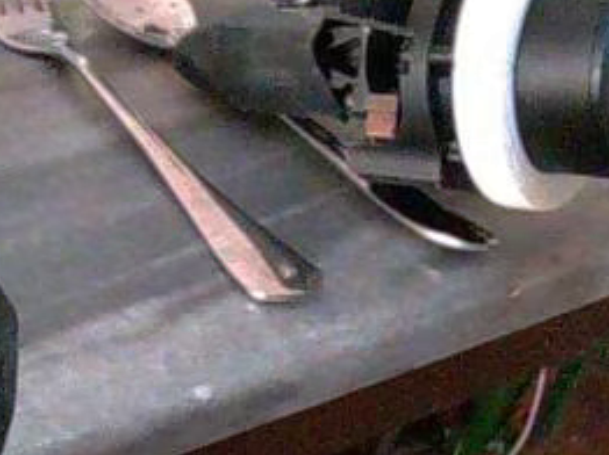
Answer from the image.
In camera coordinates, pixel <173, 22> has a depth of 0.297 m.
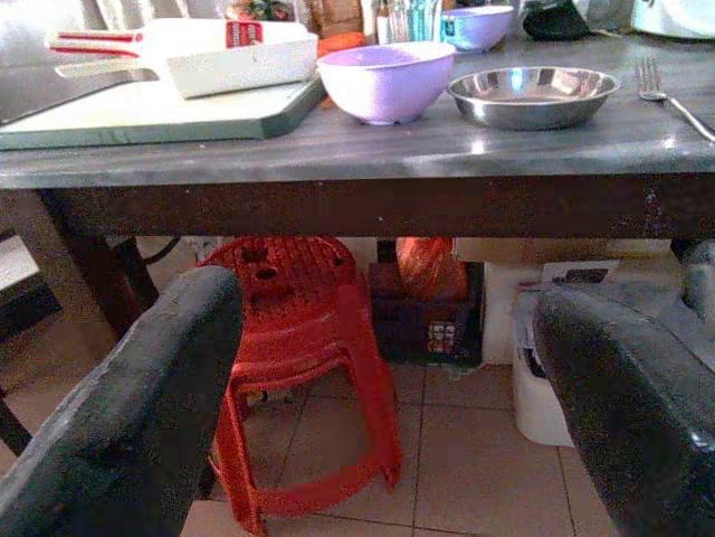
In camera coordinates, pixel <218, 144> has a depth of 0.460 m.
